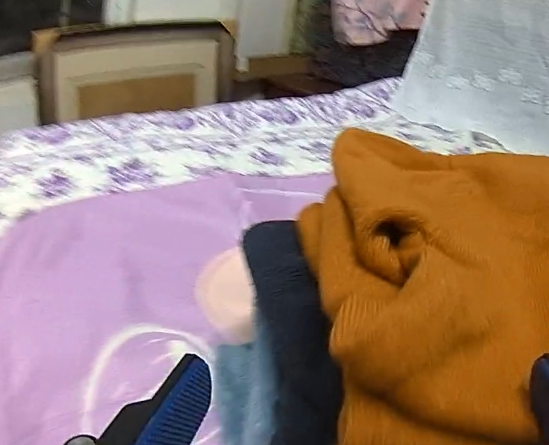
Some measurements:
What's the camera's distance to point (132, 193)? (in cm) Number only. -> 47.0
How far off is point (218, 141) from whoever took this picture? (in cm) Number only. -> 62.6
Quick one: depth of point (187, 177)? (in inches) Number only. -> 20.4
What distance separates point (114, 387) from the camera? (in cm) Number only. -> 25.7
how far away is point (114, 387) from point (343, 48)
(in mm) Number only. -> 1408
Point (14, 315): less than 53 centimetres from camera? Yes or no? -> yes
